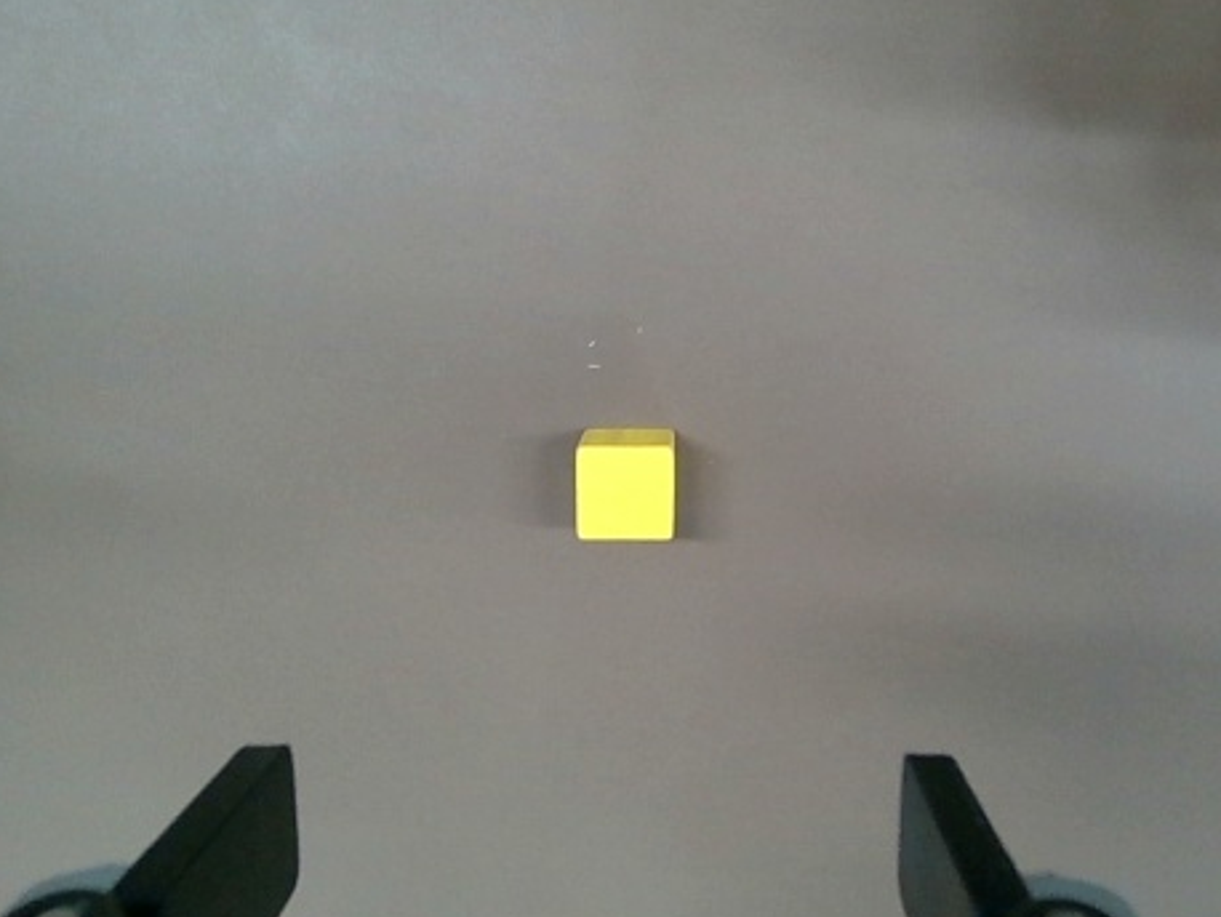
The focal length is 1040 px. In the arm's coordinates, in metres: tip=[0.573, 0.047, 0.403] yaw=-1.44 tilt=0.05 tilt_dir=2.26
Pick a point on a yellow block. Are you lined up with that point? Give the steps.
Yellow block: pixel (625, 465)
Spot straight below the gripper: (677, 409)
Gap right in the image ≈ -0.024 m
Gap up in the image ≈ -0.019 m
Image right, in the arm's axes = (cos(yaw), sin(yaw)) = (cos(-1.44), sin(-1.44)) = (0.130, -0.991)
Image up, in the arm's axes = (-sin(yaw), cos(yaw)) = (0.991, 0.130)
Move = gap right × image right + gap up × image up = -0.024 × (0.130, -0.991) + (-0.019) × (0.991, 0.130) = (-0.022, 0.021) m
Target = tip + move = (0.573, 0.047) + (-0.022, 0.021) = (0.551, 0.068) m
Length of the move = √((-0.022)² + 0.021²) = 0.030 m
Lined up (within 0.02 m)? 0.030 ≥ 0.02, so no
